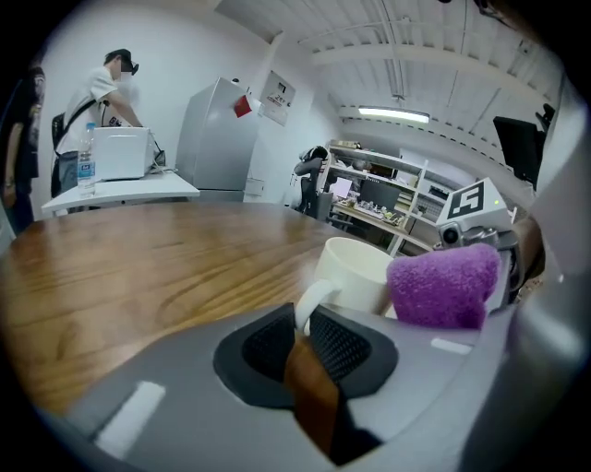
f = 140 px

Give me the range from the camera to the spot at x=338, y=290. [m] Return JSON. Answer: {"answer_m": 0.106}
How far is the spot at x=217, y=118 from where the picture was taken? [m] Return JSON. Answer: {"answer_m": 0.783}
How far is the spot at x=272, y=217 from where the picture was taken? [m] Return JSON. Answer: {"answer_m": 0.507}
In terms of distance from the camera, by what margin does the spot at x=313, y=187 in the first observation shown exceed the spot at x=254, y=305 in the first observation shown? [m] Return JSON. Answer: {"answer_m": 1.228}
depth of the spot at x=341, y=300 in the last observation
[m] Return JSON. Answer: {"answer_m": 0.107}
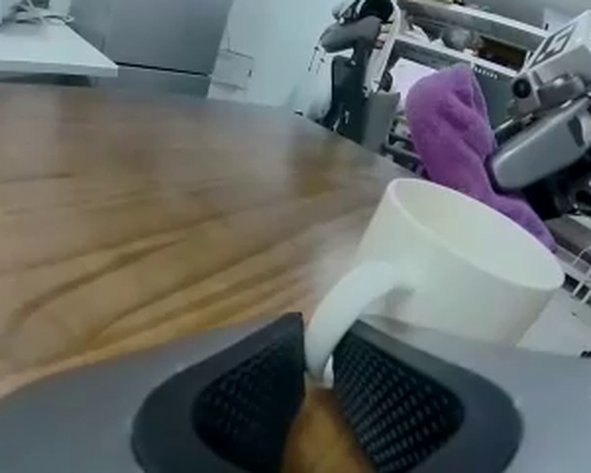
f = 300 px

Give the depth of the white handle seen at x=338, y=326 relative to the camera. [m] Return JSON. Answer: {"answer_m": 0.105}
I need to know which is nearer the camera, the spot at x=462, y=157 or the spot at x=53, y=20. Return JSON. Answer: {"answer": "spot at x=462, y=157"}
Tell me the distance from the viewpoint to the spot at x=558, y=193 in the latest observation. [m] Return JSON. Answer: {"answer_m": 0.197}
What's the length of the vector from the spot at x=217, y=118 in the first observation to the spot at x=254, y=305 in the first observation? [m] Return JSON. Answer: {"answer_m": 1.289}
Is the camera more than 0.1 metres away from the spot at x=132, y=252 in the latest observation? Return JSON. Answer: {"answer": true}
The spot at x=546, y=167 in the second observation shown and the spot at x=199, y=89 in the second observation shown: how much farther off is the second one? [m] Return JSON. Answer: {"answer_m": 1.113}
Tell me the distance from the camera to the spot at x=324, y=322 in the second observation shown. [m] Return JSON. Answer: {"answer_m": 0.106}
